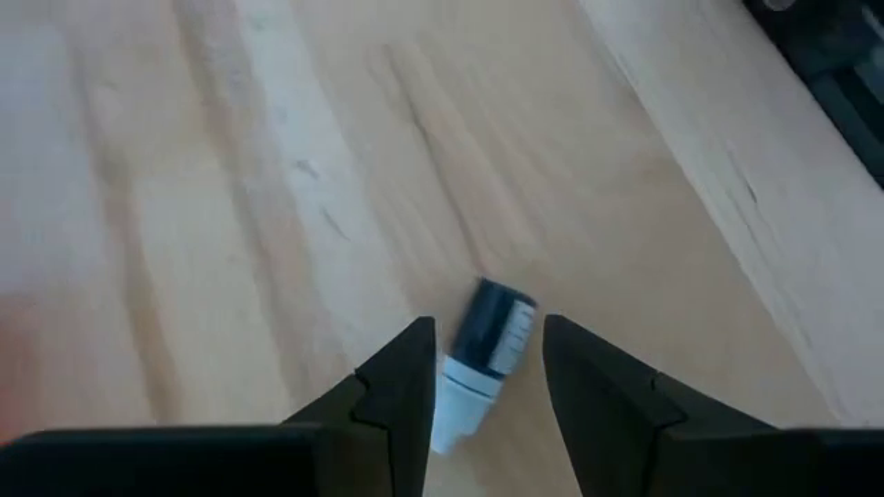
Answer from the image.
so is the white cap near (467, 388) more than 3 centimetres from the fingertips in a straight line or what? Answer yes or no.
Answer:
No
In the wrist camera's frame, what's the left/right, up/down and forward/back translation from the white cap near (467, 388) to the tiny bottle near (479, 363)? I need it in centimeters.
Answer:
0.3 centimetres to the right / 0.6 centimetres up / 0.0 centimetres forward
